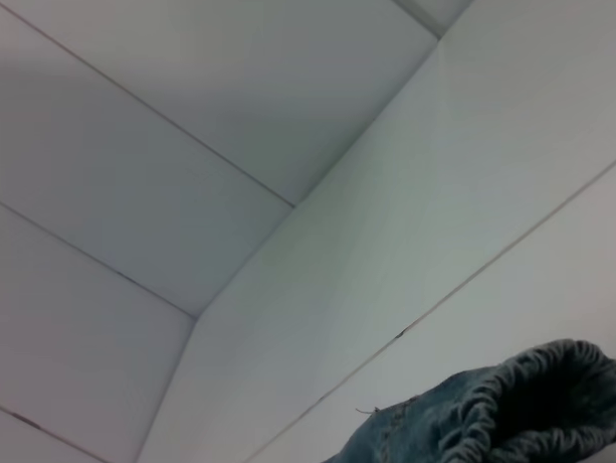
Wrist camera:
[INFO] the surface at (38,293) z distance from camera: 112.0cm
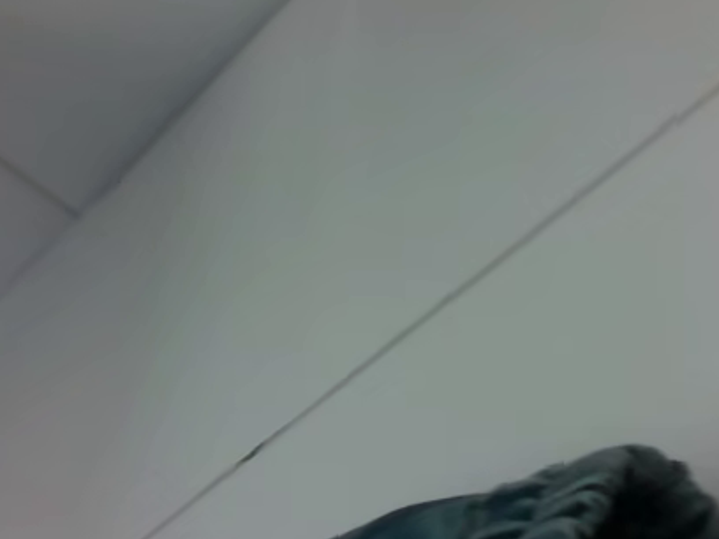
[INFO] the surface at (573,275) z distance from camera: 35.7cm
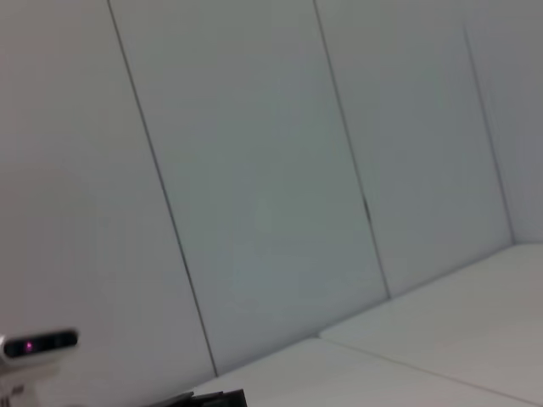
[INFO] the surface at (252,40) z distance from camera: 93.7cm
